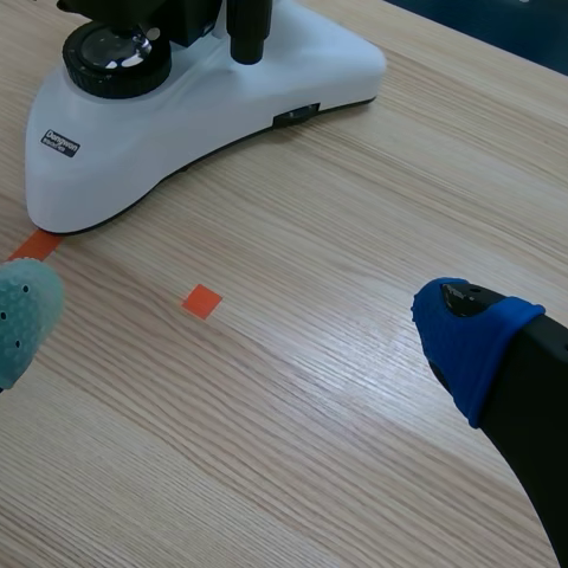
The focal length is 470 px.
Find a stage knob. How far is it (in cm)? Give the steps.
Pixel: (249, 30)
Edges: (228, 32), (269, 32)
Span in the image = 269 - 228 = 41 px
Real span ≈ 2.4 cm
Distance = focal length · real span / span in the image = 470 · 2.4 / 41 = 27.5 cm
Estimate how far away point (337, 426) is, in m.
0.271
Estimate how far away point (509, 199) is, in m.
0.364
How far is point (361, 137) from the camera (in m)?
0.380
